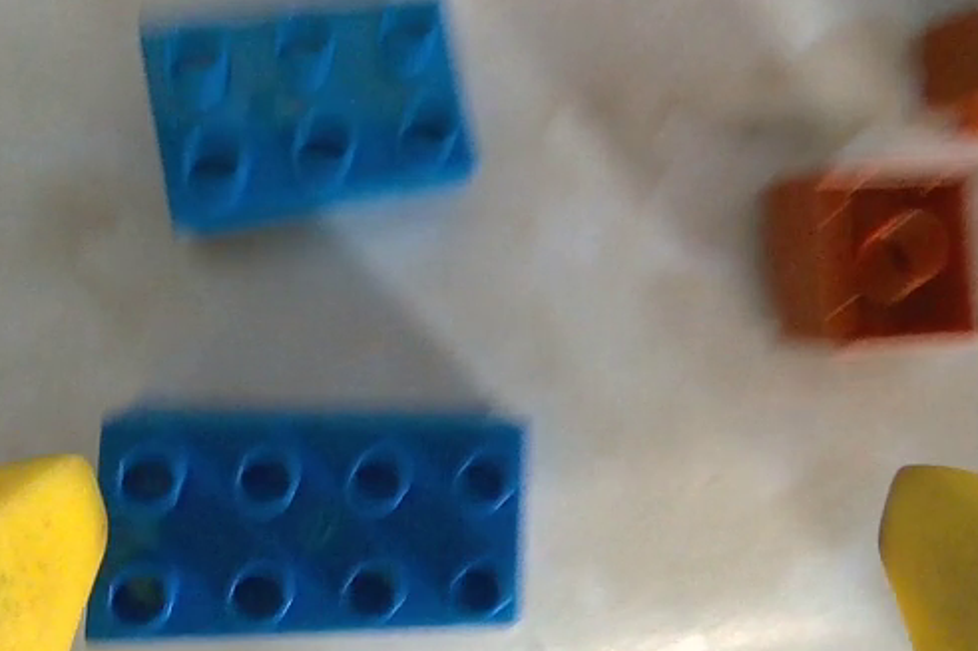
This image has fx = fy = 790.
### Measure the width of the shorter blue lego located at x=303, y=106 from the image. A rough figure will do.
3 cm

### length the shorter blue lego located at x=303, y=106 please
A rough figure will do.
5 cm

### What distance is the long blue lego located at x=307, y=526 from the camera at?
a: 6 cm
b: 3 cm
c: 2 cm
d: 11 cm
d: 11 cm

